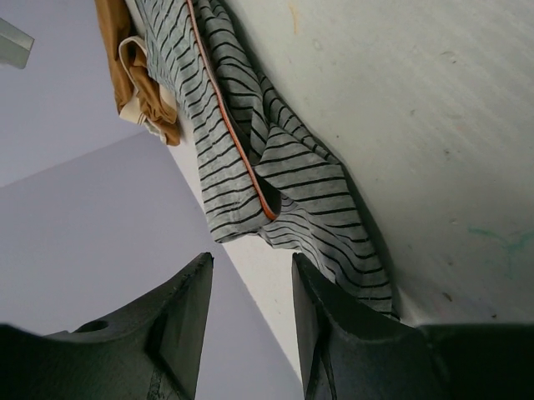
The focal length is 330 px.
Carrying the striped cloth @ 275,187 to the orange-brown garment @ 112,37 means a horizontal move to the left in the frame.
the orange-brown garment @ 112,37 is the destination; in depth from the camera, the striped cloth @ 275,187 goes farther
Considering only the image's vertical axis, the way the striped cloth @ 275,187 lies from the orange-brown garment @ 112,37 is down.
